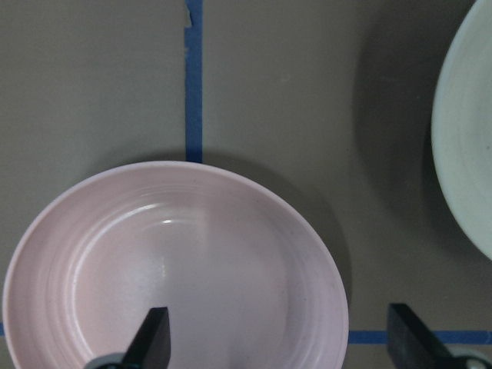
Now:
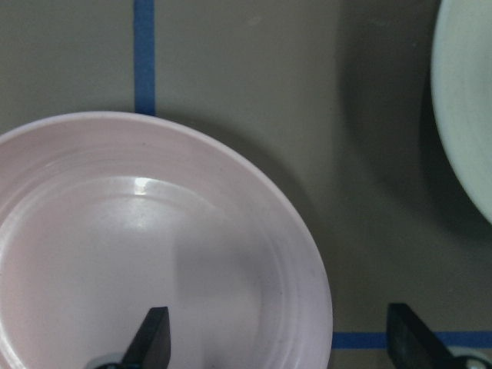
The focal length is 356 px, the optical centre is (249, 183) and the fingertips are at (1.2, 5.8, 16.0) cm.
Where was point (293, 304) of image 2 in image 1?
[315, 308]
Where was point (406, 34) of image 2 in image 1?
[411, 88]
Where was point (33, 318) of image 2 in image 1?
[101, 318]
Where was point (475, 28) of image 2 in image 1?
[472, 83]
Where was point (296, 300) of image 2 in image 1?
[318, 305]
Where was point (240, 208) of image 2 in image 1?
[272, 231]
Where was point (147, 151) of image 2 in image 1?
[197, 186]
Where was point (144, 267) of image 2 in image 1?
[192, 278]
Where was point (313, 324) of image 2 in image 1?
[334, 326]
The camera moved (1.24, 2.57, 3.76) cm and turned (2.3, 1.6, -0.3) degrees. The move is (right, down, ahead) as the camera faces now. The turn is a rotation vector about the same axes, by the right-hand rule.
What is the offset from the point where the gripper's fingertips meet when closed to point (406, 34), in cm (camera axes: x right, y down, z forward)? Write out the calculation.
Match in image 1: (411, 88)
Lens distortion: small
Without the rotation = (411, 88) rotated by (-2.3, -1.6, 0.3) degrees = (398, 105)
Parallax in y = 105 - 34 = 71 px
Pixels from centre = 105 - 183 = -78 px
Depth = (focal length * move down - pixels from centre * move ahead) / parallax = (356 * 2.57 - (-78) * 3.76) / 71 = (914.92 - (-293.28)) / 71 = 1208.2 / 71 = 17.0 cm
Right of the camera = (x - centre x) * depth / focal length = (406 - 249) * 17.0 / 356 = 7.5 cm
Down from the camera = (y - centre y) * depth / focal length = (34 - 183) * 17.0 / 356 = -7.1 cm
Offset = (right, down, depth) - fingertips = (7.5, -7.1, 17.0) - (1.2, 5.8, 16.0) = (6.3, -12.9, 1.0) cm
Between the fingers? no
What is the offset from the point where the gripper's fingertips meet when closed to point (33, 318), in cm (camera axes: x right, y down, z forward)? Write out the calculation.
Match in image 1: (101, 318)
Lens distortion: small
Without the rotation = (101, 318) rotated by (-2.3, -1.6, 0.3) degrees = (86, 336)
Parallax in x = 86 - 33 = 53 px
Pixels from centre = 86 - 249 = -163 px
Depth = (focal length * move right - pixels from centre * move ahead) / parallax = (356 * 1.24 - (-163) * 3.76) / 53 = (441.44 - (-612.88)) / 53 = 1054.32 / 53 = 19.9 cm
Right of the camera = (x - centre x) * depth / focal length = (33 - 249) * 19.9 / 356 = -12.1 cm
Down from the camera = (y - centre y) * depth / focal length = (318 - 183) * 19.9 / 356 = 7.5 cm
Offset = (right, down, depth) - fingertips = (-12.1, 7.5, 19.9) - (1.2, 5.8, 16.0) = (-13.3, 1.7, 3.9) cm
Between the fingers? no
